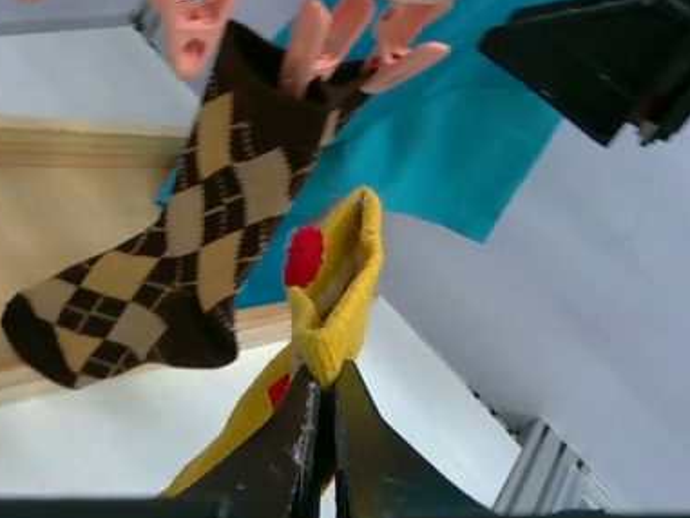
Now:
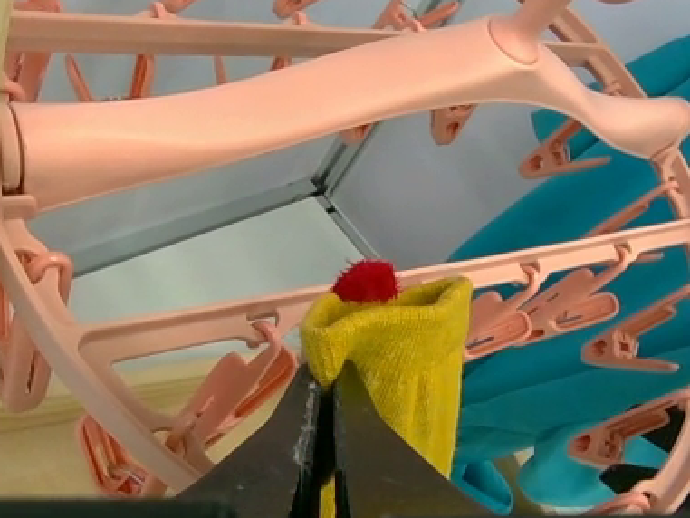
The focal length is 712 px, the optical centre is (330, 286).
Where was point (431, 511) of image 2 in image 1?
on the gripper
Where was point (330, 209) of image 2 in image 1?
[151, 44]
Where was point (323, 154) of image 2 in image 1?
out of view
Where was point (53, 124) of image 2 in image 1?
out of view
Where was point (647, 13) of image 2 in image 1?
out of view
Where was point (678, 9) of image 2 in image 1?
out of view
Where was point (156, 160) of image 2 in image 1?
out of view
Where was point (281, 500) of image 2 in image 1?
on the gripper
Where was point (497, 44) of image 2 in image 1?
out of view
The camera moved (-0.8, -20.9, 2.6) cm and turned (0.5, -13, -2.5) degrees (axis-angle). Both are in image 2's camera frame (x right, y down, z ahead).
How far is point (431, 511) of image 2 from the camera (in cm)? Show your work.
In image 1: it moves with the camera, so can't triangulate
Depth by eye ≈ 7.6 cm
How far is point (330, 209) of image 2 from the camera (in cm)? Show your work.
In image 1: (151, 44)
Lens distortion: small
With the camera's turn undone = (151, 44) rotated by (-0.5, 13, 2.5) degrees = (327, 54)
Disparity in y = 54 - 209 = -155 px
Pixels from centre = 54 - 286 = -232 px
Depth = (focal length × move down - pixels from centre × move ahead) / disparity = (712 × (-20.9) - (-232) × 2.6) / (-155) = (-14880.8 - (-603.2)) / (-155) = -14277.6 / (-155) = 92.1 cm
